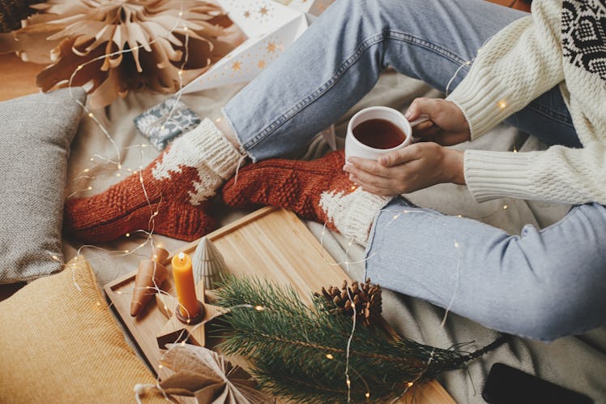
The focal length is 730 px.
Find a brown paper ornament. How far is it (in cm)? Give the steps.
Pixel: (148, 279)
Endpoints: (132, 315), (163, 248)
Apparent span = sqrt((163 - 132)^2 + (315 - 248)^2) = 74 px
Physical span: about 10.1 cm
Depth = focal length * physical span / apparent span = 730 * 10.1 / 74 = 99.6 cm
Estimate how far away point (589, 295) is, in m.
0.893
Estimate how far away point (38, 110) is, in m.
1.122
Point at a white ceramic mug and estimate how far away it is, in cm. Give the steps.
Pixel: (377, 114)
Endpoints: (345, 144), (425, 116)
Apparent span = sqrt((425 - 345)^2 + (144 - 116)^2) = 85 px
Physical span: about 11.4 cm
Depth = focal length * physical span / apparent span = 730 * 11.4 / 85 = 97.9 cm
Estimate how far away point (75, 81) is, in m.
1.197
